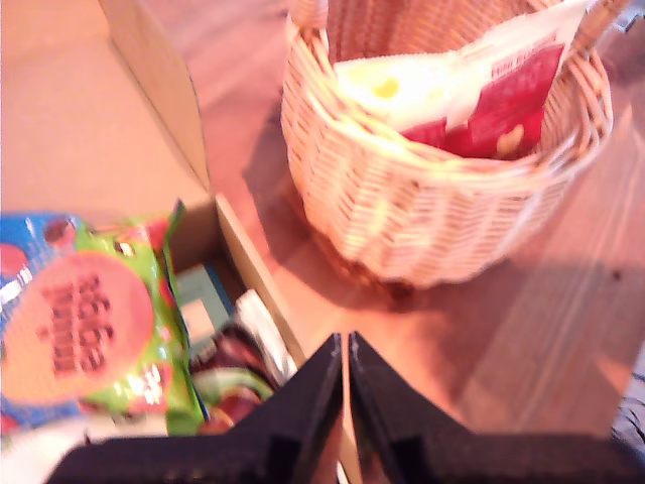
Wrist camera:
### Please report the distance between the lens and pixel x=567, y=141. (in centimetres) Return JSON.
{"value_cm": 22.4}

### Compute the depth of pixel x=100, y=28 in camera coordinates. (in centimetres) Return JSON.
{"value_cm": 32.2}

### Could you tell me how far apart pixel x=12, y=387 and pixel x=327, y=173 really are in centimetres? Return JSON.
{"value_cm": 17.6}

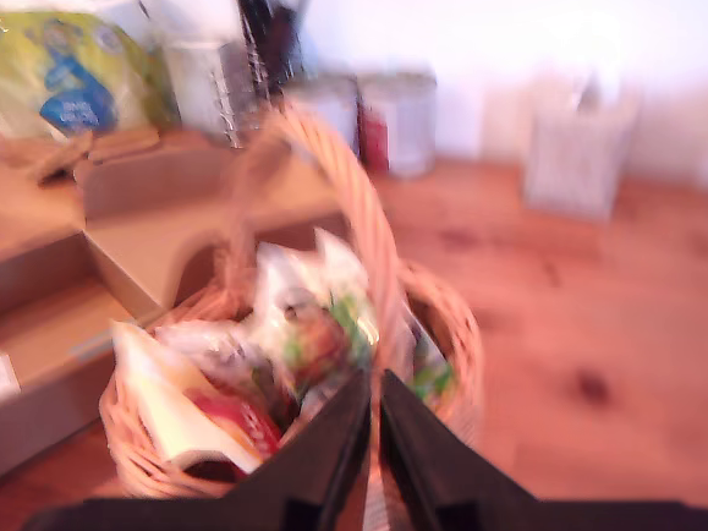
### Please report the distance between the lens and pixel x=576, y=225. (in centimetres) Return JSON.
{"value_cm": 67.1}

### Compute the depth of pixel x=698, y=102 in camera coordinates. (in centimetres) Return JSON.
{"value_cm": 63.9}

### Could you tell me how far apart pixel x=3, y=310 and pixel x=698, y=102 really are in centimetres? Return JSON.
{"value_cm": 78.5}

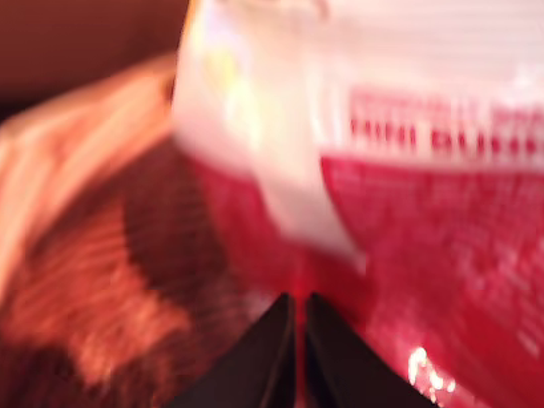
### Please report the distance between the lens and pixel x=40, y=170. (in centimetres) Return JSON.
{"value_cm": 12.4}

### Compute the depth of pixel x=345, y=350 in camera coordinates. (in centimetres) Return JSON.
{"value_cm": 10.2}

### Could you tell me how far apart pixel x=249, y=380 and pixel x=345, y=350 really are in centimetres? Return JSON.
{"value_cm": 1.9}

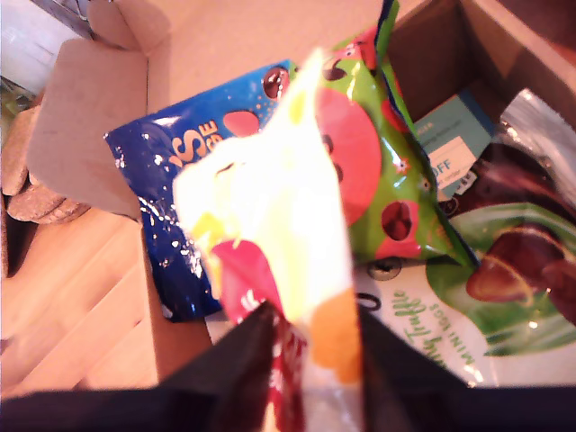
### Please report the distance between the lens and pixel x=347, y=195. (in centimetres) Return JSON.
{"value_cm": 15.3}

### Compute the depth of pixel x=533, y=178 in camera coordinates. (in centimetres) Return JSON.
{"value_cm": 14.1}

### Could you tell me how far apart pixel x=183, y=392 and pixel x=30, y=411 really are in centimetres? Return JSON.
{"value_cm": 2.0}

